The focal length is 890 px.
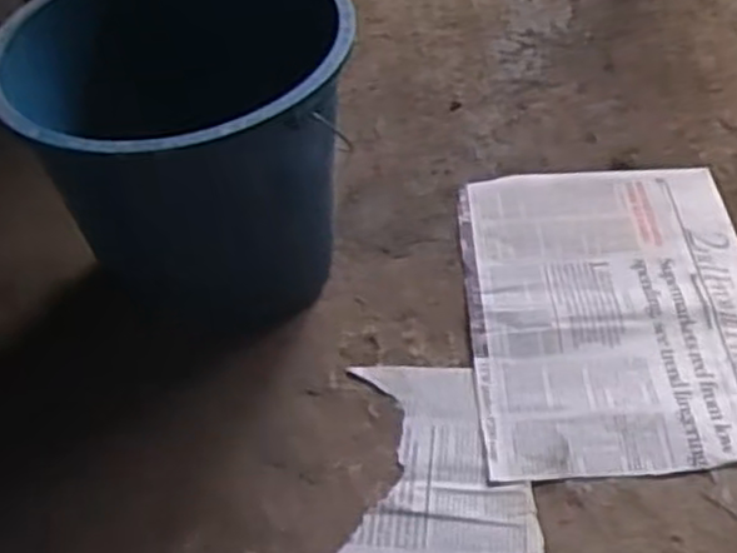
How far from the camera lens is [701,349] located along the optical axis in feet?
2.626

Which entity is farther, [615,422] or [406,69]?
[406,69]

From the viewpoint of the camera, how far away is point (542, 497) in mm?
718

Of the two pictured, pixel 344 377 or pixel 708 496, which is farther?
pixel 344 377

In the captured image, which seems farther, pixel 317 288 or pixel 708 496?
pixel 317 288

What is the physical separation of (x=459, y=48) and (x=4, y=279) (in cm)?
62.9

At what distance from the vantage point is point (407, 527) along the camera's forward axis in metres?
0.704

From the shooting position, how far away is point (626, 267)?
87.4cm

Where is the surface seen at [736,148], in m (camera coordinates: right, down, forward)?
(0.425, -0.148, 1.001)

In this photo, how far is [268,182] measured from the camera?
0.749 metres

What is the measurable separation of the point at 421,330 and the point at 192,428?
223 millimetres

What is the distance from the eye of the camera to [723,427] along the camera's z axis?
74.5 cm

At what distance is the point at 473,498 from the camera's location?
0.716 meters

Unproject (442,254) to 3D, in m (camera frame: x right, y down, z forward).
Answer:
(0.076, -0.023, 0.903)

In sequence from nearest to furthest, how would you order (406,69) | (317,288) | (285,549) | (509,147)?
(285,549)
(317,288)
(509,147)
(406,69)

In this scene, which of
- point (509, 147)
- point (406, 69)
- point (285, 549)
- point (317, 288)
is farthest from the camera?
point (406, 69)

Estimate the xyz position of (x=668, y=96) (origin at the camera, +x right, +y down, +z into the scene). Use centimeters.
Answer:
(37.1, -22.1, 106.8)

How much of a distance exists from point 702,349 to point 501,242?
0.223 meters

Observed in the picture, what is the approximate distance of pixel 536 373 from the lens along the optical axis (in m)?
0.793

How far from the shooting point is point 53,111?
72.0 centimetres

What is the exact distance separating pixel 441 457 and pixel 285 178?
0.267 meters

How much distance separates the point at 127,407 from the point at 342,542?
0.237 m

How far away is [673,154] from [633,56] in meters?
0.202
